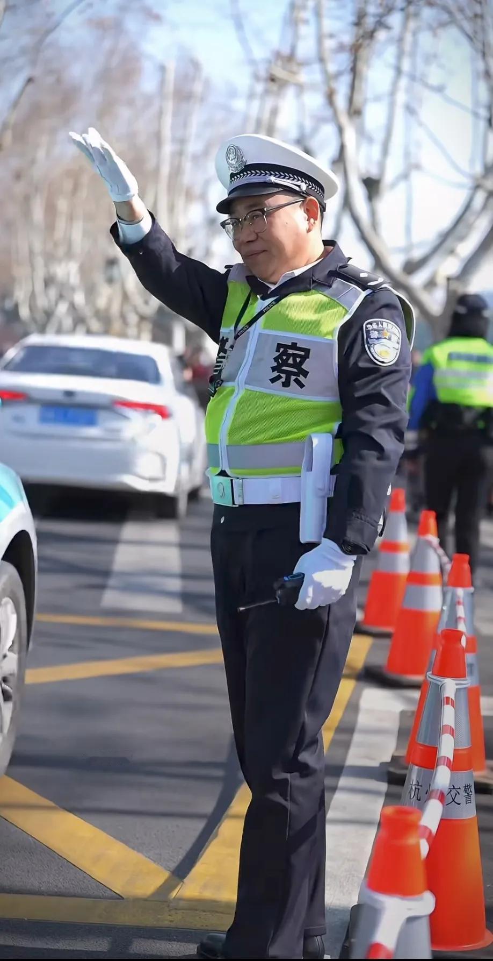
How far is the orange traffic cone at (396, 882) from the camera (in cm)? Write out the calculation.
Edge pixels: (395, 806), (390, 958)
Actual span ≈ 27.2 cm
Apparent span = √((395 − 390)² + (958 − 806)²) = 152 px
Focal length ≈ 2770 px
Depth = focal length × actual span ÷ apparent span = 2770 × 27.2 ÷ 152 = 495.7 cm
